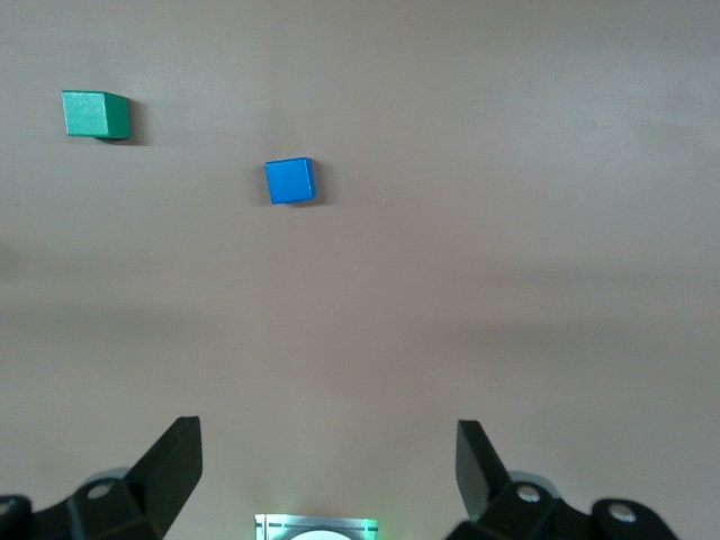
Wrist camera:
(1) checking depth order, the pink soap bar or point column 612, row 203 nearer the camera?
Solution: The camera can't see the pink soap bar from here.
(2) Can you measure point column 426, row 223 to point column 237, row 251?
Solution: The distance is about 0.254m.
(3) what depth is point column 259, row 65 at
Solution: Estimated at 0.526m.
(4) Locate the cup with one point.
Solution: This photo doesn't show any cup.
